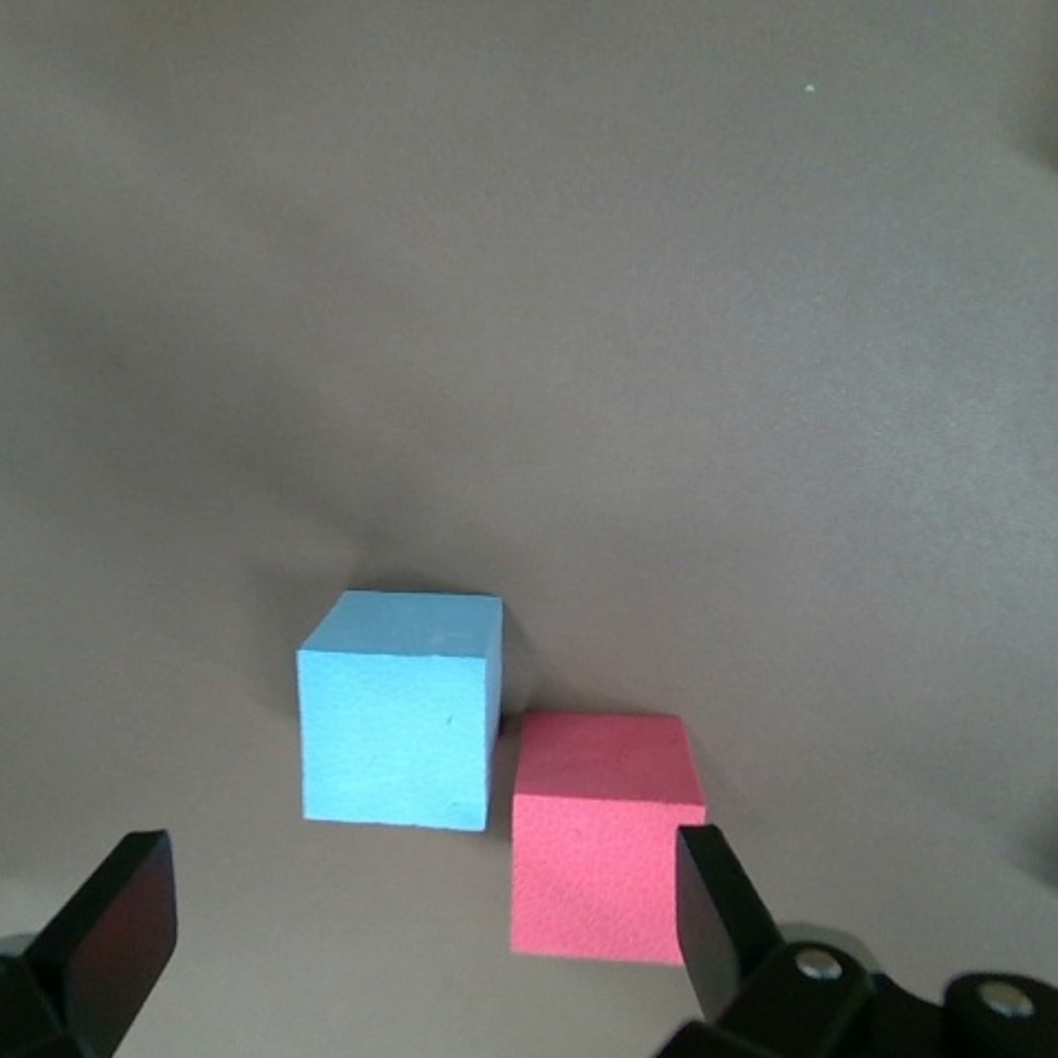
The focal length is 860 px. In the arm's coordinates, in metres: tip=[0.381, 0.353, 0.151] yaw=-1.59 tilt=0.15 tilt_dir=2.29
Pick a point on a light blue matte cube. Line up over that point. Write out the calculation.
Light blue matte cube: pixel (400, 666)
Going straight down, the gripper lands at: (474, 674)
Offset right in the image: about -0.022 m
Offset up in the image: about 0.003 m
Image right, in the arm's axes = (cos(yaw), sin(yaw)) = (cos(-1.59), sin(-1.59)) = (-0.019, -1.000)
Image up, in the arm's axes = (-sin(yaw), cos(yaw)) = (1.000, -0.019)
Move = offset right * image right + offset up * image up = -0.022 * (-0.019, -1.000) + 0.003 * (1.000, -0.019) = (0.003, 0.022) m
Target = tip + move = (0.381, 0.353) + (0.003, 0.022) = (0.384, 0.375) m
Distance to move = sqrt(0.003^2 + 0.022^2) = 0.022 m
Lined up before the move (within 0.02 m)? 0.022 >= 0.02, so no
